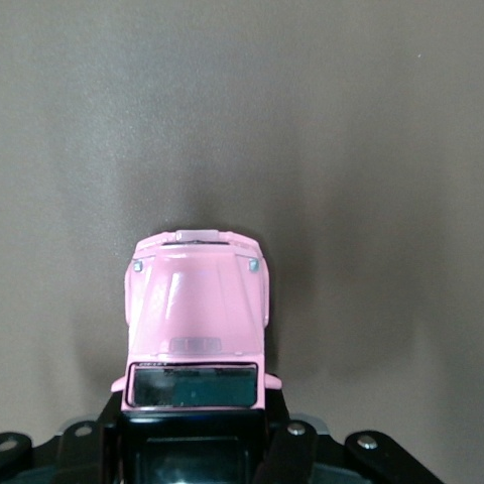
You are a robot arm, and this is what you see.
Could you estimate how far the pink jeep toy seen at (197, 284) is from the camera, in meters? Approximately 0.128 meters
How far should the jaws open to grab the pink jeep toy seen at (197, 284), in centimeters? Approximately 4.8 centimeters
